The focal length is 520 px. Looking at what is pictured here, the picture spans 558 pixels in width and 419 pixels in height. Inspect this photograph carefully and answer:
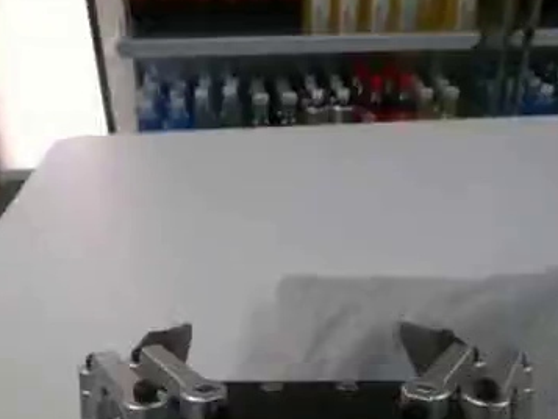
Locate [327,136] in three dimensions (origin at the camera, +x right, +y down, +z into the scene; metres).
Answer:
(0.050, -0.075, 0.535)

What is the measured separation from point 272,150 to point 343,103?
2.885 feet

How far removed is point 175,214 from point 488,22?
1.14 metres

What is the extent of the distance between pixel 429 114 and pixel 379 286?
114.3 centimetres

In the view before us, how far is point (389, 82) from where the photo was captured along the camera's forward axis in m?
1.36

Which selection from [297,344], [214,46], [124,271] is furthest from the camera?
[214,46]

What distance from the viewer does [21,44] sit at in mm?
1813

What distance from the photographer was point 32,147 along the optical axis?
78.88 inches

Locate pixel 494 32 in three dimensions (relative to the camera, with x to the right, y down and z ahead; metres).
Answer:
(0.519, -0.426, 1.244)

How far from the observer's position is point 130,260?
353mm

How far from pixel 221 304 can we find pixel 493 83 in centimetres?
117.2

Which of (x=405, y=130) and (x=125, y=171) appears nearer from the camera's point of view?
(x=125, y=171)

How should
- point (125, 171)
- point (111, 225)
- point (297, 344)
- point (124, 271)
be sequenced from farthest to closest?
point (125, 171) → point (111, 225) → point (124, 271) → point (297, 344)

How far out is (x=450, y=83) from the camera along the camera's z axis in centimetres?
143.3

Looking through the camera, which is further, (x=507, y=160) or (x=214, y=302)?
(x=507, y=160)

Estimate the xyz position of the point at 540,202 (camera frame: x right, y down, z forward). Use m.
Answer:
(0.210, -0.006, 0.418)

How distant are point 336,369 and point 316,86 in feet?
3.93

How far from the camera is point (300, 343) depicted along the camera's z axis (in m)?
0.28

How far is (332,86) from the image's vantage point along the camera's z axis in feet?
4.56

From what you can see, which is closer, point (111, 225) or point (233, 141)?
point (111, 225)

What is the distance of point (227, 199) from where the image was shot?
423mm

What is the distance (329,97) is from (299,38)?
0.19 metres

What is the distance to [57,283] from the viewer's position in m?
0.33
